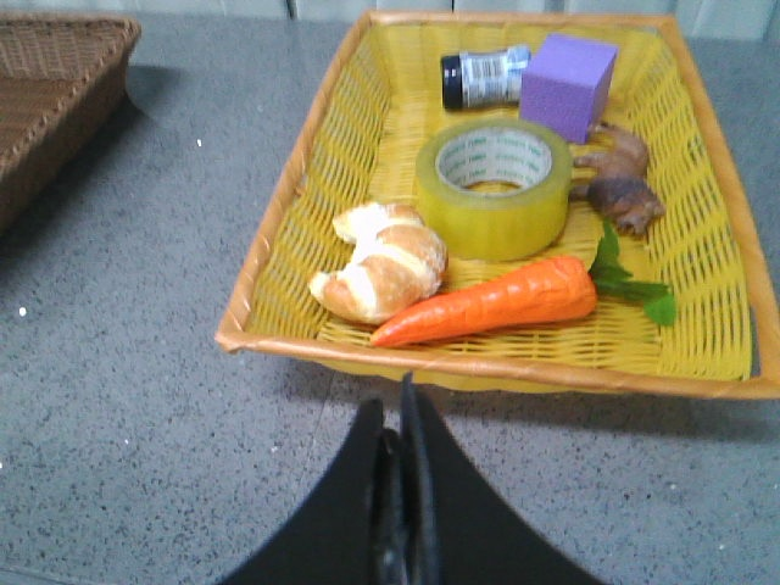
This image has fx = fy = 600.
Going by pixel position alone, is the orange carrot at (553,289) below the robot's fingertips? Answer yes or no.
No.
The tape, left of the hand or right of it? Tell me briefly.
Should be right.
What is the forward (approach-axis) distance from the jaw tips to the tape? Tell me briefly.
0.285 m in the pointing direction.
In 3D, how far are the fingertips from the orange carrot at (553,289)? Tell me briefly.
0.261 m, roughly.
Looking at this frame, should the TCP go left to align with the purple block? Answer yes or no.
no
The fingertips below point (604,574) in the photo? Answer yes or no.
No.
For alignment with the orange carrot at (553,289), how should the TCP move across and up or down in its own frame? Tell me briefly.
It's 0.095 m to the right and 0.061 m down.
